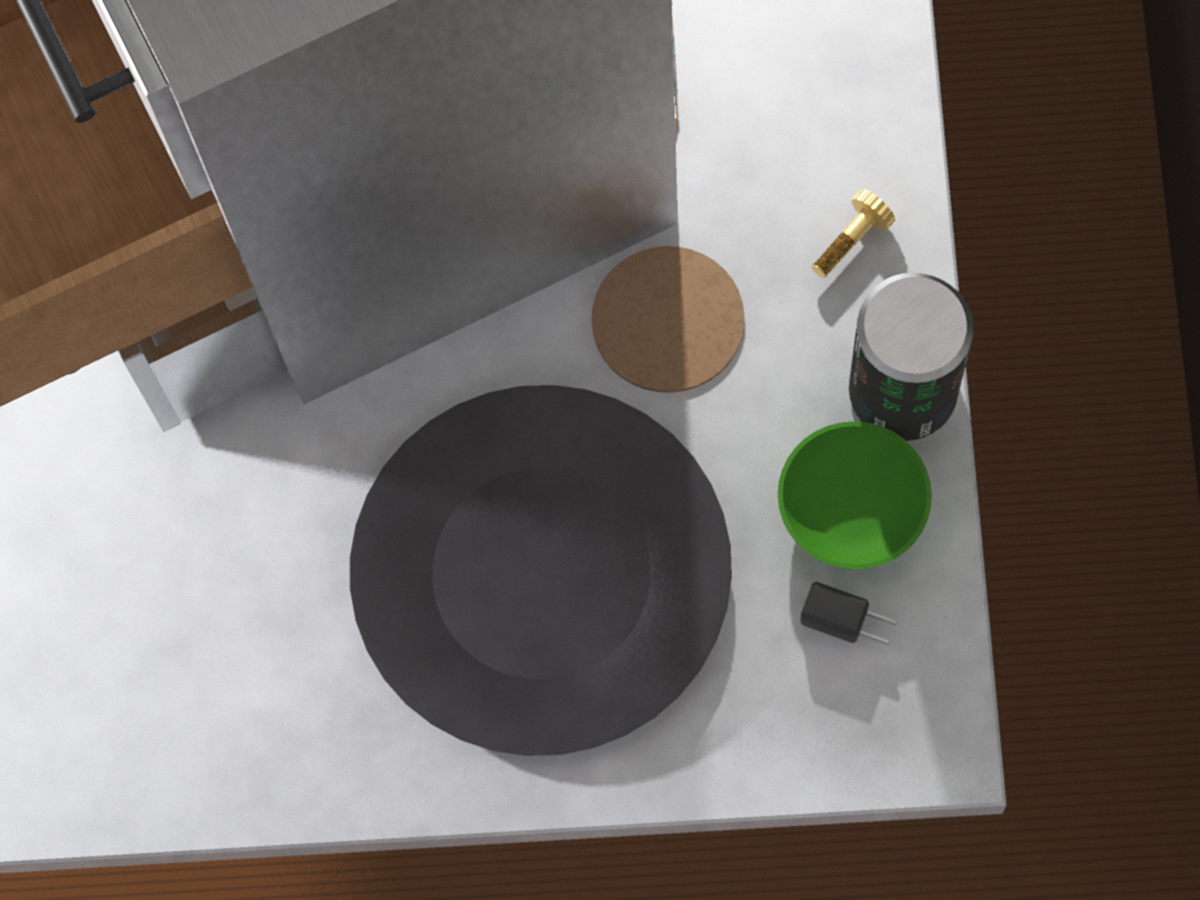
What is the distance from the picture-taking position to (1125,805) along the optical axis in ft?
8.59

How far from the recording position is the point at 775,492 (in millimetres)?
1873

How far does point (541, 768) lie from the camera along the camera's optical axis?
183.0cm

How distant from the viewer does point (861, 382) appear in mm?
1819

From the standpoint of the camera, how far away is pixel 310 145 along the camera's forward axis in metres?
1.57

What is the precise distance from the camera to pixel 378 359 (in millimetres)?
1890

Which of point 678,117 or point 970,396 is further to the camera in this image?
point 970,396

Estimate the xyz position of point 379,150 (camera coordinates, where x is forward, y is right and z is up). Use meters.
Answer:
(1.613, -0.114, 0.155)

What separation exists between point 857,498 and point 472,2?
485mm

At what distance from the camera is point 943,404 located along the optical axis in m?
1.83

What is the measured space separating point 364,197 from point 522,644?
12.70 inches

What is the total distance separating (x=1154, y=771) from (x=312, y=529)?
1010 mm

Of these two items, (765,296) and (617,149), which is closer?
(617,149)

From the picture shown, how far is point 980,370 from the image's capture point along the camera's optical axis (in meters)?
2.73

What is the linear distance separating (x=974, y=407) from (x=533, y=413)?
36.30 inches

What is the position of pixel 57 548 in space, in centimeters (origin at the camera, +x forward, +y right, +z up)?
(187.9, -32.6, -5.9)

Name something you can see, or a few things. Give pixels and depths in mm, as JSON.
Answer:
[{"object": "coaster", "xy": [668, 319], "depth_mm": 1903}, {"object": "can", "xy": [910, 354], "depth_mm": 1767}]
